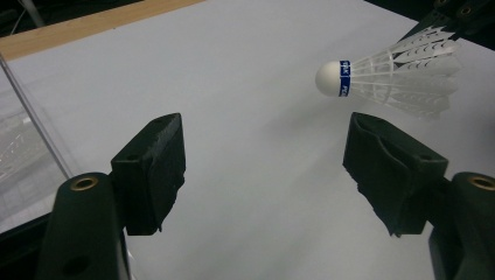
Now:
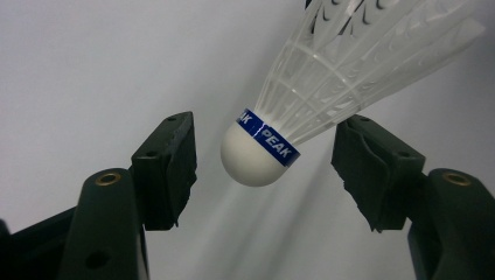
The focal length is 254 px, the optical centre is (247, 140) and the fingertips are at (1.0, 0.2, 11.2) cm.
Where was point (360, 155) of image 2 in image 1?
[376, 157]
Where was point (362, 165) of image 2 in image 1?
[379, 167]
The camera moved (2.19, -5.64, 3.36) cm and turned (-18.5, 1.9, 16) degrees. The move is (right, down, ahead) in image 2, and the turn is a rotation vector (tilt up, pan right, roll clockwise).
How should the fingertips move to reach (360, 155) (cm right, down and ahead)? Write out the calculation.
In image 1: (376, 157)
Lens distortion: small
With the camera's turn undone = (376, 157) rotated by (18.5, -1.9, -16) degrees = (360, 38)
Shift in y = 38 − 155 = -117 px
Pixels from centre = 38 − 140 = -102 px
Depth = (focal length × move down − pixels from centre × move ahead) / shift = (254 × (-5.64) − (-102) × 3.36) / (-117) = (-1432.56 − (-342.72)) / (-117) = -1089.84 / (-117) = 9.3 cm
Right of the camera = (x − centre x) × depth / focal length = (360 − 247) × 9.3 / 254 = 4.1 cm
Down from the camera = (y − centre y) × depth / focal length = (155 − 140) × 9.3 / 254 = 0.5 cm
From the fingertips = (right, down, depth) − fingertips = (4.1, 0.5, 9.3) − (1.0, 0.2, 11.2) = (3.1, 0.3, -1.9) cm
Between the fingers? maybe
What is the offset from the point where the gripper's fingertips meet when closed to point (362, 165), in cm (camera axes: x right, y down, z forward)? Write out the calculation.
In image 1: (379, 167)
Lens distortion: small
With the camera's turn undone = (379, 167) rotated by (18.5, -1.9, -16) degrees = (364, 48)
Shift in y = 48 − 165 = -117 px
Pixels from centre = 48 − 140 = -92 px
Depth = (focal length × move down − pixels from centre × move ahead) / shift = (254 × (-5.64) − (-92) × 3.36) / (-117) = (-1432.56 − (-309.12)) / (-117) = -1123.44 / (-117) = 9.6 cm
Right of the camera = (x − centre x) × depth / focal length = (362 − 247) × 9.6 / 254 = 4.3 cm
Down from the camera = (y − centre y) × depth / focal length = (165 − 140) × 9.6 / 254 = 0.9 cm
From the fingertips = (right, down, depth) − fingertips = (4.3, 0.9, 9.6) − (1.0, 0.2, 11.2) = (3.3, 0.7, -1.6) cm
Between the fingers? maybe
